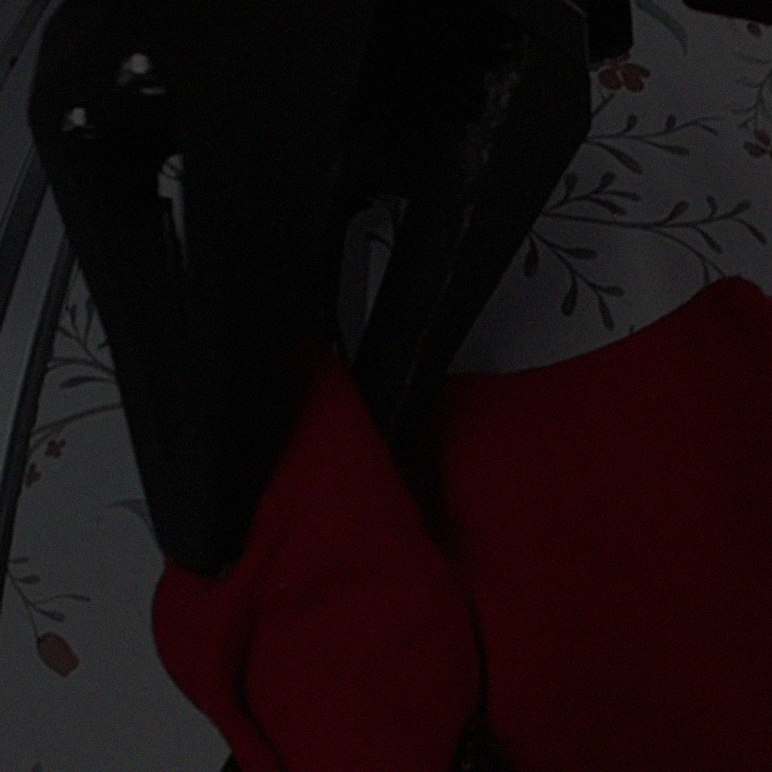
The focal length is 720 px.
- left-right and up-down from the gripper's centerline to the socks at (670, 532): 49mm to the right, 20mm up
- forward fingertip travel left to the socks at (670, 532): 23mm
